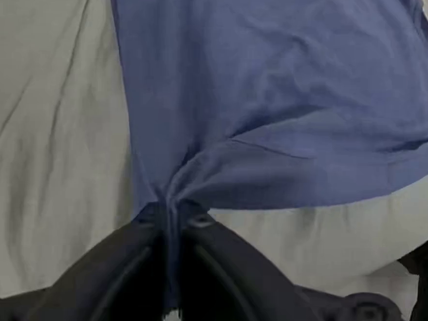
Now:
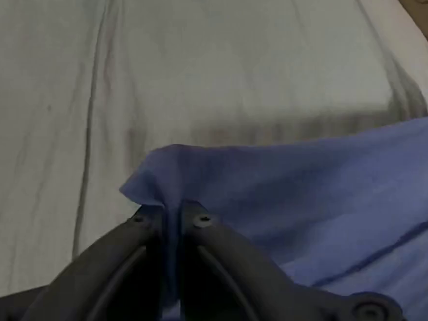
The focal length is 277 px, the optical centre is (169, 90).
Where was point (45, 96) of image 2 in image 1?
out of view
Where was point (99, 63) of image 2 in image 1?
out of view
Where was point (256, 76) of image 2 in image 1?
out of view
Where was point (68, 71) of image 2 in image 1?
out of view
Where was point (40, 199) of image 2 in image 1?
out of view
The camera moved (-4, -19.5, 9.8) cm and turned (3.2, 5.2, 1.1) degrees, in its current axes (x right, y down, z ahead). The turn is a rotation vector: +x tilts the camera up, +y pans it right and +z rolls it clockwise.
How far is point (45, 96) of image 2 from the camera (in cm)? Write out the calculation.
Same point in image 1: out of view, so can't triangulate
Depth ≈ 23.2 cm
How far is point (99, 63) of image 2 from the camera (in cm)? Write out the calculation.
Same point in image 1: out of view, so can't triangulate
Depth ≈ 26.4 cm
